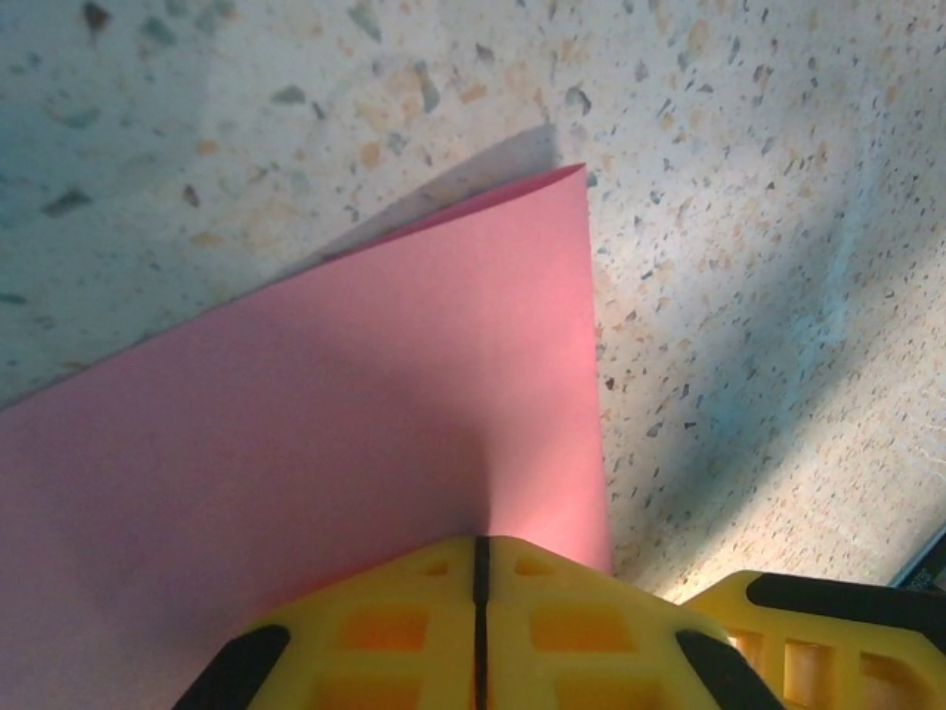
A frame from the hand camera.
### Tool frame: the pink-red paper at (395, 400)'s up/down offset from the tool axis?
up 3.6 cm

### Which side of the fingers is the pink-red paper on, and how far over?
left 1.1 cm

